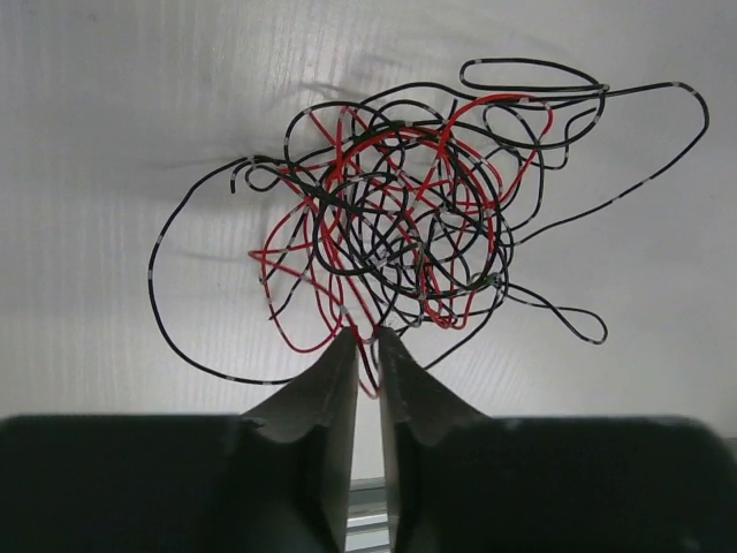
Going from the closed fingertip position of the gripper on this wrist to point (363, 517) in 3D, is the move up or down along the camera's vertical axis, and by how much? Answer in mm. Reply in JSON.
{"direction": "down", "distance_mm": 147}

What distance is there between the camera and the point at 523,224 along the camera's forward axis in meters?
0.227

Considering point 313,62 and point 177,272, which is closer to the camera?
point 313,62

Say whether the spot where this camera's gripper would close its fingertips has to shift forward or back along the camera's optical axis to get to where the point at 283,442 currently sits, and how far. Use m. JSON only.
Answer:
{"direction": "back", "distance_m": 0.110}

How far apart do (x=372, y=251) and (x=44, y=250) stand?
12.5 centimetres

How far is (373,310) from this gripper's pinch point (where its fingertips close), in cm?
7.7

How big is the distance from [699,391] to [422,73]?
0.387 m

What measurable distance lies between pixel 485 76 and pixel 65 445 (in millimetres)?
195

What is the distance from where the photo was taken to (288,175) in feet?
0.575

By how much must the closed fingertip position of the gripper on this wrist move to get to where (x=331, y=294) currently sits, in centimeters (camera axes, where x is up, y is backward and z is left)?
(1.5, -6.6, 1.0)

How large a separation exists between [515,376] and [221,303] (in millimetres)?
194

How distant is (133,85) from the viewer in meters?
0.149

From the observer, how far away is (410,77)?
174 mm

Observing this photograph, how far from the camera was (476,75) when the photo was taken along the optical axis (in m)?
0.181

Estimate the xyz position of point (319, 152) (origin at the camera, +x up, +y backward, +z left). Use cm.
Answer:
(5.5, -17.8, 1.4)

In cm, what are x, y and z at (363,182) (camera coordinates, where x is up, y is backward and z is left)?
(4.4, -18.5, -0.3)

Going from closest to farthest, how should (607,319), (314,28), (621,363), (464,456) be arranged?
1. (464,456)
2. (314,28)
3. (607,319)
4. (621,363)

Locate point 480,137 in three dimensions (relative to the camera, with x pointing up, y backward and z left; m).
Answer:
(0.068, -0.196, -0.056)

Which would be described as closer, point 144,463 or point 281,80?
point 144,463

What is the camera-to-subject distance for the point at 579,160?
0.217 metres

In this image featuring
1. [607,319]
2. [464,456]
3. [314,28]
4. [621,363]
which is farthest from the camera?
[621,363]

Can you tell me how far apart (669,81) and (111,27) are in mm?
239

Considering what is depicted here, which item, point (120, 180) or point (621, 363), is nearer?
point (120, 180)

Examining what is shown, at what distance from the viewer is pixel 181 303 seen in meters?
0.195

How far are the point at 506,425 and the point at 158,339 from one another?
0.644 ft

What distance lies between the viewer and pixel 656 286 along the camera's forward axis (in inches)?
11.27

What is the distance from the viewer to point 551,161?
0.213 metres
